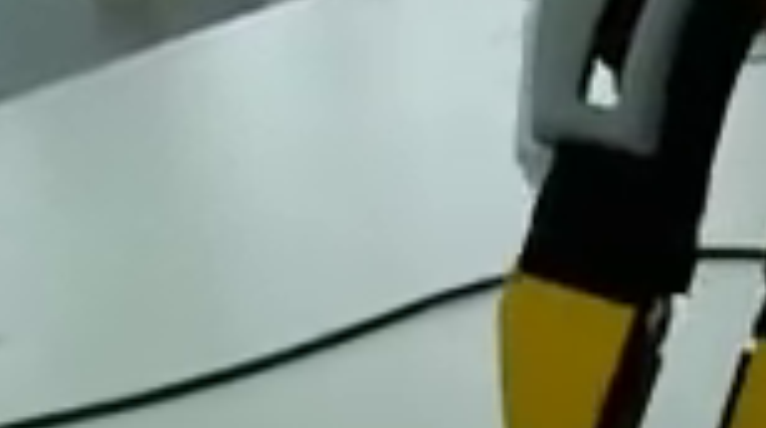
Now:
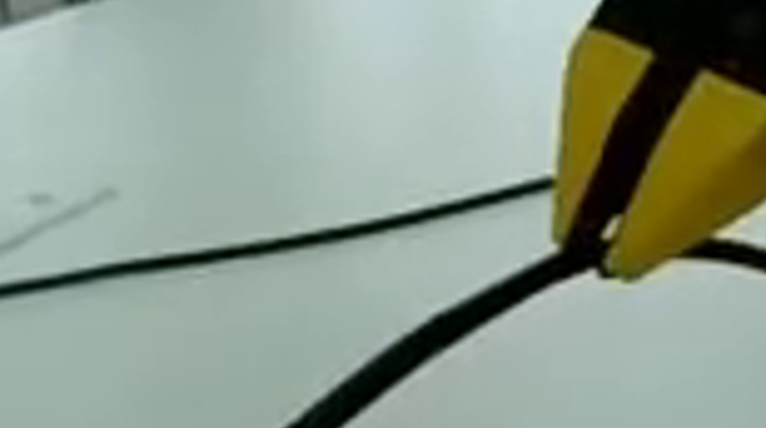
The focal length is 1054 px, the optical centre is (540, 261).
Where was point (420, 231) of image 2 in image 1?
[309, 365]
